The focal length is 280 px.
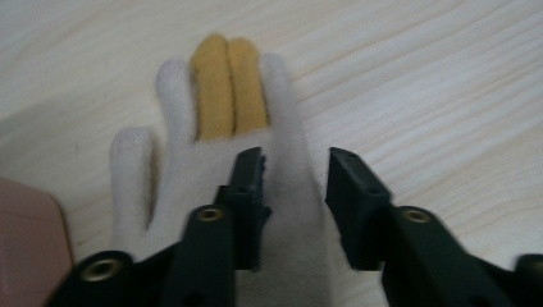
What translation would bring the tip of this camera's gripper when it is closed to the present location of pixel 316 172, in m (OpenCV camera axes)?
(0.010, 0.000, 0.005)

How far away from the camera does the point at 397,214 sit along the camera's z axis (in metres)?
0.070

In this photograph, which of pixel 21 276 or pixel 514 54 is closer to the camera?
pixel 21 276

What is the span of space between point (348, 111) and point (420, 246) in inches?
3.65

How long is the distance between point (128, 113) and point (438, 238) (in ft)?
0.525

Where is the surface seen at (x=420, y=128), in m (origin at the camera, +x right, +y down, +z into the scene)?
(0.072, -0.012, 0.134)

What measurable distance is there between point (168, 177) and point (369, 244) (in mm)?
81

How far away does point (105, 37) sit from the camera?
0.602ft

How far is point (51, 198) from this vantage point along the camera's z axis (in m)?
0.142

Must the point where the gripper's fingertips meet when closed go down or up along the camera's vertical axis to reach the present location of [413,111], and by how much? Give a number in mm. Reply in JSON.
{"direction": "up", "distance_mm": 28}

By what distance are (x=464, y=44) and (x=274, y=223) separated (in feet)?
0.462

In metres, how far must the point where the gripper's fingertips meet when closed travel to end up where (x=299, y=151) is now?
0.009

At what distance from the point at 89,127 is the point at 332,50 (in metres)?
0.146

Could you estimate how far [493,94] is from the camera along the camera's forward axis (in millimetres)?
136

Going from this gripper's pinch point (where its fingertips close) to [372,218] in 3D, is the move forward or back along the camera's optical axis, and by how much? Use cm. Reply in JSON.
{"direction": "back", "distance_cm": 3.9}

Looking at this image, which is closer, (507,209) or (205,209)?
(205,209)

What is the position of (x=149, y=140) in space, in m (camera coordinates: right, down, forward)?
(-0.065, -0.007, 0.148)

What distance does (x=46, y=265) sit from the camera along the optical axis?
4.51 inches

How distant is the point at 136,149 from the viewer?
0.142 metres

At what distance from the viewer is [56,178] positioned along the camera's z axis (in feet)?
0.495

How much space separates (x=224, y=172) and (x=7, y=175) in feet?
0.452

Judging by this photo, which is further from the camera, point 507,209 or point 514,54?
point 514,54

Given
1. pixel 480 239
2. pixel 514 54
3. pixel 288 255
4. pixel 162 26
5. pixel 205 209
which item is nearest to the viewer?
pixel 205 209

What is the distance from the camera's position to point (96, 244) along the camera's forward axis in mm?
135

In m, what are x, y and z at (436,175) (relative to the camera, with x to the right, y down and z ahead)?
(0.074, 0.010, 0.125)

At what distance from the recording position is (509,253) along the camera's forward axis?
111 mm

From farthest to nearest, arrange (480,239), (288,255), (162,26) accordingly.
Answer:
1. (162,26)
2. (480,239)
3. (288,255)
